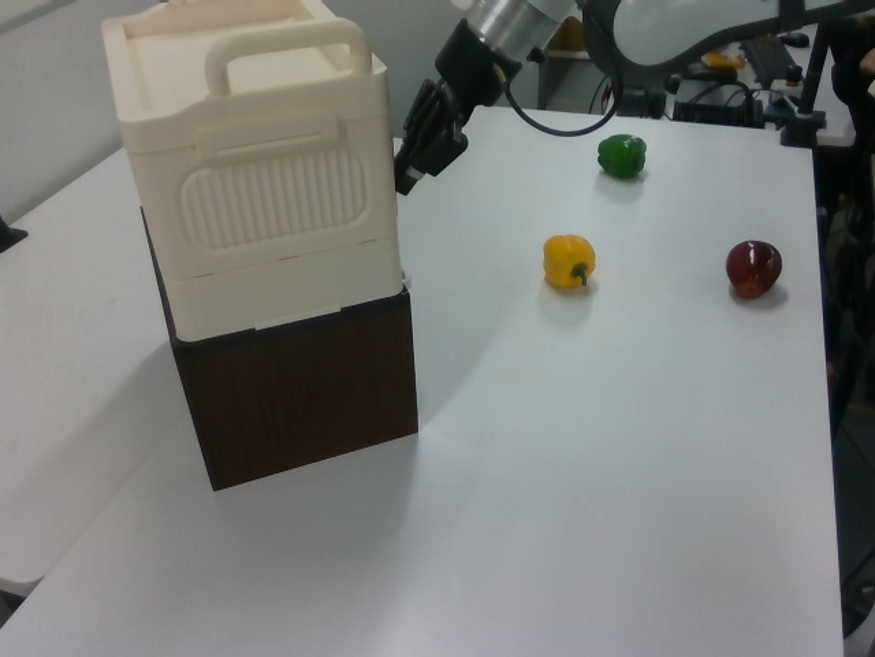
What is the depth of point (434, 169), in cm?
85.0
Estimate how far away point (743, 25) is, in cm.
68.8
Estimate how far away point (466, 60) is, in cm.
80.0
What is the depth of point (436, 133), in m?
0.849
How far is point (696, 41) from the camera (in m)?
0.690
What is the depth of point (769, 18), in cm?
68.7
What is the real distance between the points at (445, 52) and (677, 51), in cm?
23.4
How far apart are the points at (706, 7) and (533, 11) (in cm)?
15.8
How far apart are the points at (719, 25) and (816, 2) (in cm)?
8.0
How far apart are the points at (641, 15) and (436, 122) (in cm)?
24.0
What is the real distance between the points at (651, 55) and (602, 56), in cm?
4.2
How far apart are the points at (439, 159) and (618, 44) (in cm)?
21.7
